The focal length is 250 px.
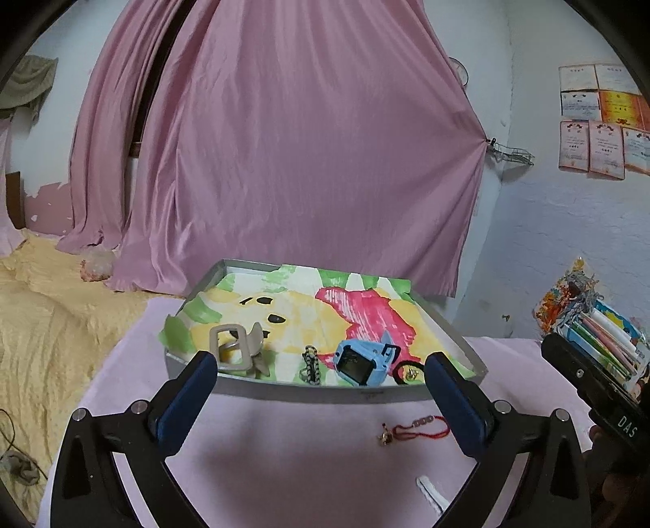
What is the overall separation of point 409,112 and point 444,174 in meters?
0.335

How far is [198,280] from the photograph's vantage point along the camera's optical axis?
760mm

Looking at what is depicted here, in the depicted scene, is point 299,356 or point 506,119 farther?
point 506,119

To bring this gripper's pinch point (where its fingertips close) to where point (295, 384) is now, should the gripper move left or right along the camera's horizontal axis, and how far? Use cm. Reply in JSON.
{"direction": "left", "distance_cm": 2.1}

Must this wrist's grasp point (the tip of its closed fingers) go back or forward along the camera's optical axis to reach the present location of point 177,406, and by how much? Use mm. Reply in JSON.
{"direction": "back", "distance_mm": 66}

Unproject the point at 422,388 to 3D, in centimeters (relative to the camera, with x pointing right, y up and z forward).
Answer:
(9.8, -10.2, 21.5)

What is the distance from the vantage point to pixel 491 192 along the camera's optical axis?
3.708ft

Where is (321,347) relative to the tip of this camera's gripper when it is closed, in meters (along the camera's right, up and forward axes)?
(-0.001, -0.041, 0.158)

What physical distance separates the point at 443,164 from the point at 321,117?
590mm

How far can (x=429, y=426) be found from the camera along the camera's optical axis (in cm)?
20.1

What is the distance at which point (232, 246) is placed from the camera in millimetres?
917

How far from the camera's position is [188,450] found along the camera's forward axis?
13.2 cm

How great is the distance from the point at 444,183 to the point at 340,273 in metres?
0.911

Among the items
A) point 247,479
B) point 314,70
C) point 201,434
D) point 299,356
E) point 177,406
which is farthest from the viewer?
point 314,70

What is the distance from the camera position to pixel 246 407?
0.611ft

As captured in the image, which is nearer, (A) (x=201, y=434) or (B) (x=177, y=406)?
(B) (x=177, y=406)

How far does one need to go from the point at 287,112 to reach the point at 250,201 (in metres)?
0.400

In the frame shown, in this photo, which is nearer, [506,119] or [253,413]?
[253,413]

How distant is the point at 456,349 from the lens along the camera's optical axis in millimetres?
311

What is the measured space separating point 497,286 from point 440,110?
0.954m

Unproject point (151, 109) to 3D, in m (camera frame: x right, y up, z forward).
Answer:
(-0.697, 0.713, 0.653)

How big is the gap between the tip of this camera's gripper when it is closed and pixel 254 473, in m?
0.109

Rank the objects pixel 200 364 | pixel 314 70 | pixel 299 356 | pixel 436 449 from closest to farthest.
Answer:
pixel 200 364 < pixel 436 449 < pixel 299 356 < pixel 314 70

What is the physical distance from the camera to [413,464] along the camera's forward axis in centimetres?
16.0

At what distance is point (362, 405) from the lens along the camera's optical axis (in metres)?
0.217

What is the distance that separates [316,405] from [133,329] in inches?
8.63

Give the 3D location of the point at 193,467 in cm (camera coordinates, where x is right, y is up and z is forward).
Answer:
(-9.0, -12.8, 12.1)
